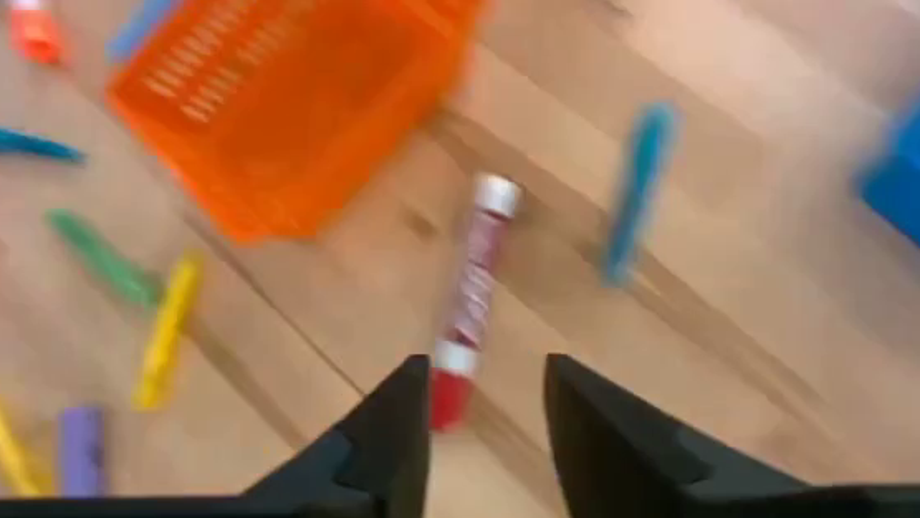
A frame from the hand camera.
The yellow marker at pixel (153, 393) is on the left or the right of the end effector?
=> left
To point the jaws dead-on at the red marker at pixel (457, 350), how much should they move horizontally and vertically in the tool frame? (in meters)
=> 0.005 left / 0.059 down
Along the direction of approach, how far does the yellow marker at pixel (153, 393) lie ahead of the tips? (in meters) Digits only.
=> 0.151
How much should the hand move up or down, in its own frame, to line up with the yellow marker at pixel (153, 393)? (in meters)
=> 0.096 down
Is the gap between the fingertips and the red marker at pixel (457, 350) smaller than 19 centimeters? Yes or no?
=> yes
